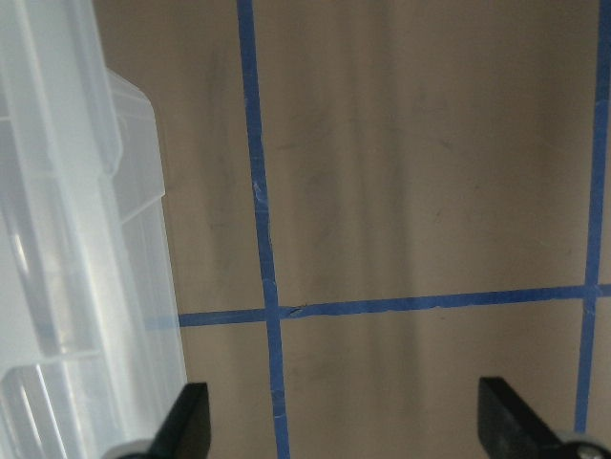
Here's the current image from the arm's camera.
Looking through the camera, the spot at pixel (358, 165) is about 12.1 in away.
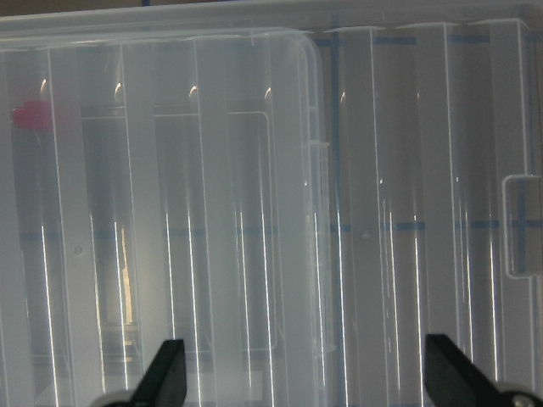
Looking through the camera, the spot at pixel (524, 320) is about 20.3 in away.
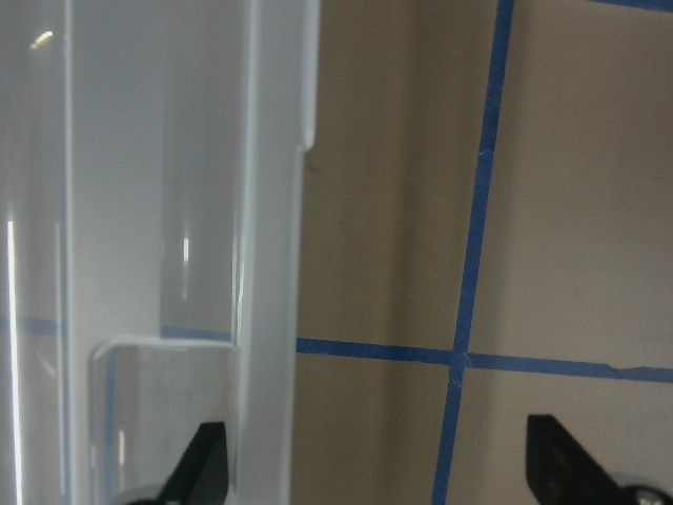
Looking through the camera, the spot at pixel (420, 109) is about 11.9 in away.
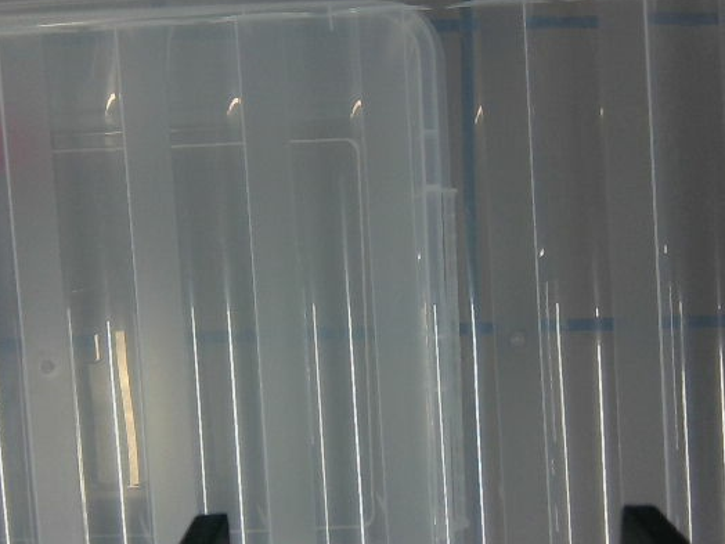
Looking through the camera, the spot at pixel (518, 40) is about 20.0 in away.
